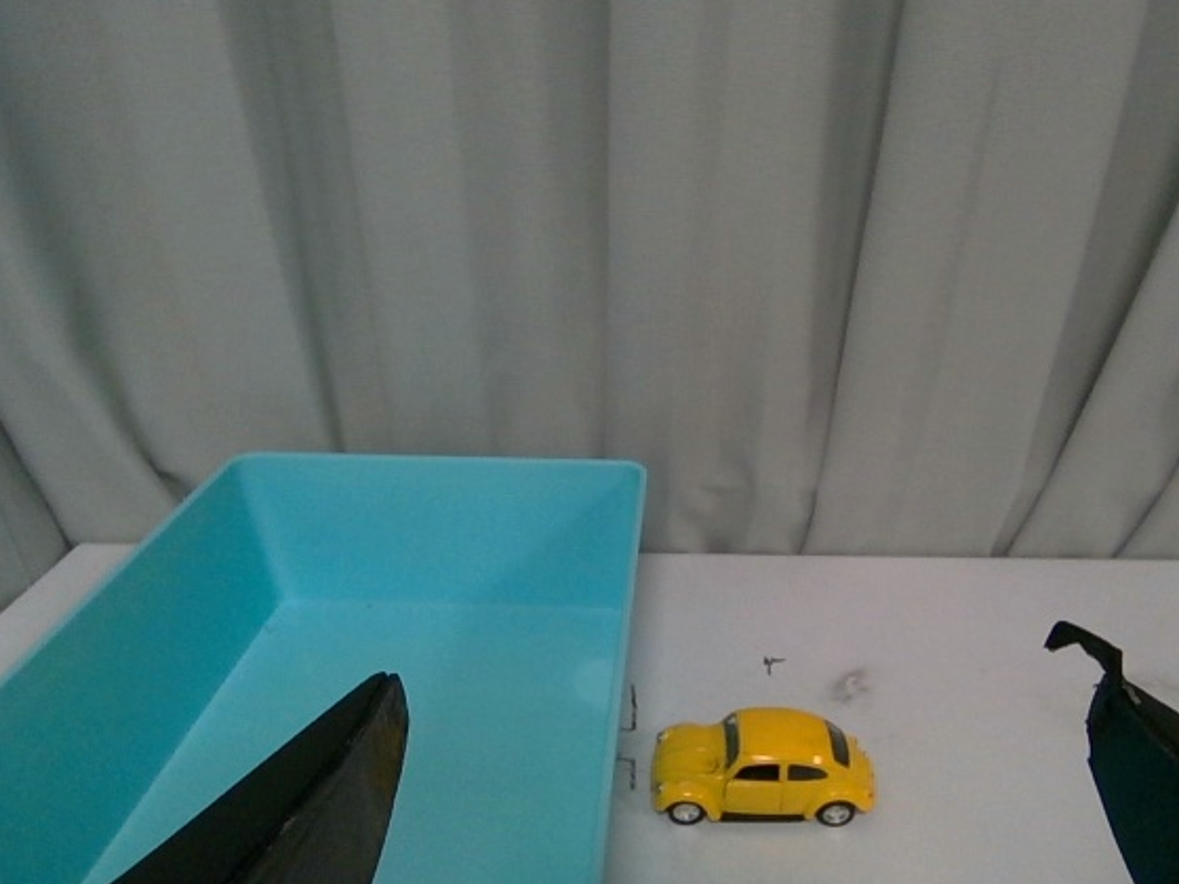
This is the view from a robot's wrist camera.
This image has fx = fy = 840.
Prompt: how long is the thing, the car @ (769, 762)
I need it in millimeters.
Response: 101 millimeters

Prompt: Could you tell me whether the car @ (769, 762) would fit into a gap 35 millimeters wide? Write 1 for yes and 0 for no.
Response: 0

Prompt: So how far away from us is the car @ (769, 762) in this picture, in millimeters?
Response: 373 millimeters

